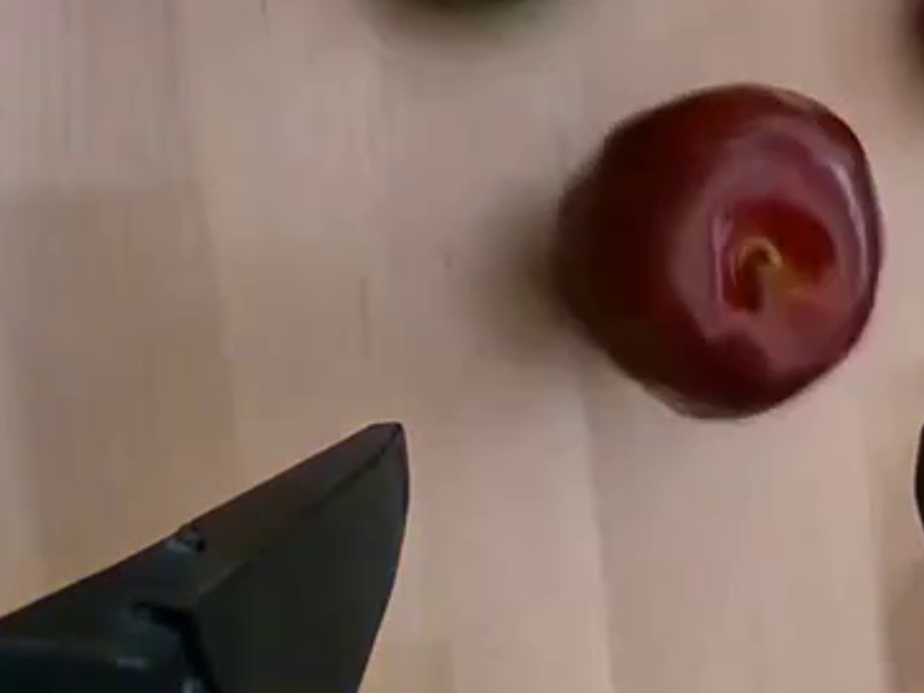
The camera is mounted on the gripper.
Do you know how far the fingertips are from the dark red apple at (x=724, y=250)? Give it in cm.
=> 7.0
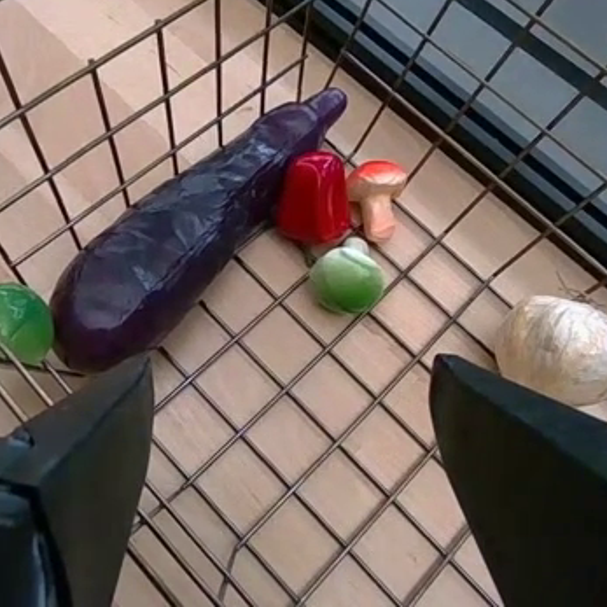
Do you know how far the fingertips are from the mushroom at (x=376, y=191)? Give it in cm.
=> 17.0
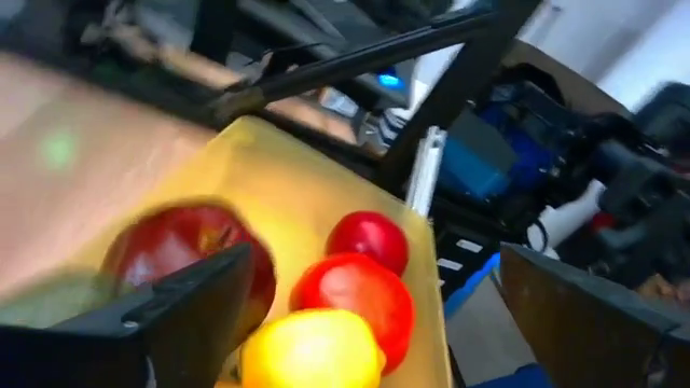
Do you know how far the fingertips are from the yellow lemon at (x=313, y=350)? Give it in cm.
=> 6.6
